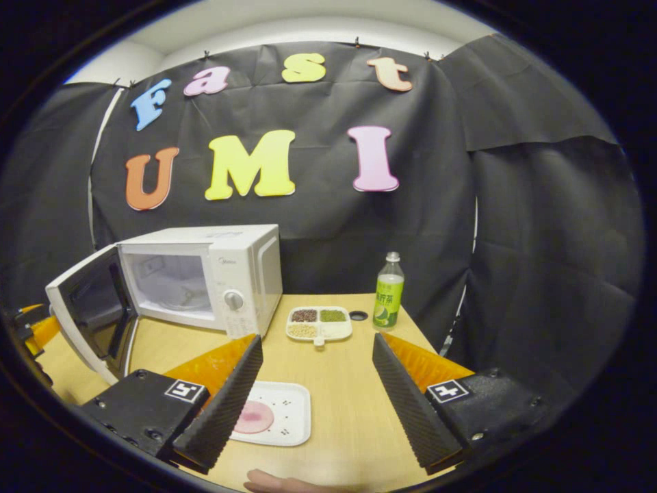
Q1. depth check: the spot at (359, 320) vs the spot at (207, 144), which is farther
A1. spot at (207, 144)

Q2. Camera-to-spot at (391, 103) range? I need it in inches. Leave out the unit.
A2. 27.3

Q3. Quick one: depth of the spot at (384, 119)? I need it in inches. Leave out the unit.
A3. 27.9

Q4. Depth of the spot at (228, 160) from the viewer? I need it in inches. Leave out the unit.
A4. 28.1

Q5. Let me know the depth of the spot at (444, 126). I need it in inches. Leave out the unit.
A5. 28.2

Q6. What is the distance between the spot at (384, 119) and the spot at (391, 103), measured point to point? I need it in inches. Leave out the unit.
A6. 4.5

Q7. Estimate the distance between the camera and the spot at (461, 116). I need it in inches. Leave out the unit.
A7. 26.8

